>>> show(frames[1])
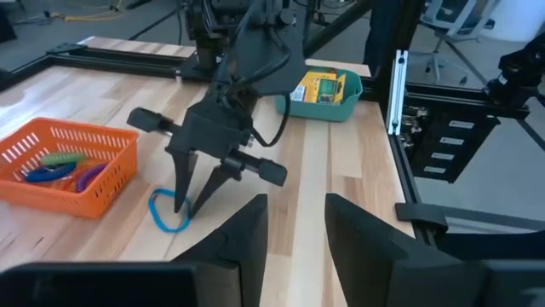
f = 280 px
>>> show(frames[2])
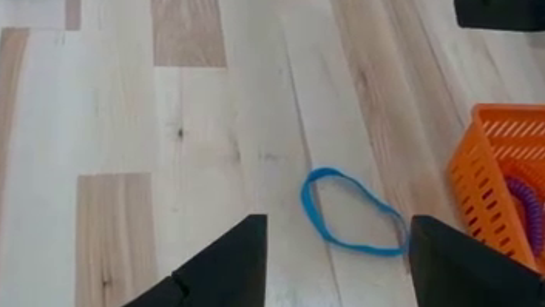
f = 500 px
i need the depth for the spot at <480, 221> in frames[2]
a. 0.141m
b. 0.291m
b. 0.291m
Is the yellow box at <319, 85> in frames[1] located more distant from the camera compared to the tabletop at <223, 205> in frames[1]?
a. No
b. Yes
b. Yes
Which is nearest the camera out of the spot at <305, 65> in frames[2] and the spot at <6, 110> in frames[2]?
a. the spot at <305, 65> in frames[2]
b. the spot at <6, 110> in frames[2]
b. the spot at <6, 110> in frames[2]
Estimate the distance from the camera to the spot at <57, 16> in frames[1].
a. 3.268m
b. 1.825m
a. 3.268m
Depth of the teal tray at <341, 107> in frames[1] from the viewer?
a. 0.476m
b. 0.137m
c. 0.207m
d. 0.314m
a. 0.476m
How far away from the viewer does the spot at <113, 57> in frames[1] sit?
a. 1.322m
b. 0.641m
b. 0.641m
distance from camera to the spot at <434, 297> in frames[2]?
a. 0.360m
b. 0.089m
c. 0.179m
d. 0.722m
b. 0.089m
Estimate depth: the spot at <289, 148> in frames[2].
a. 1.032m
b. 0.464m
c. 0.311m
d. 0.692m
c. 0.311m
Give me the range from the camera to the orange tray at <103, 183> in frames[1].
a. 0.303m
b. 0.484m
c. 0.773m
a. 0.303m
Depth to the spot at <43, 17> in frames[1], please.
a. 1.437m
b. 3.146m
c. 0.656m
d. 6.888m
b. 3.146m
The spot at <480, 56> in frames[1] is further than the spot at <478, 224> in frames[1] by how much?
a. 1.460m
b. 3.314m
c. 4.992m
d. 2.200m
a. 1.460m
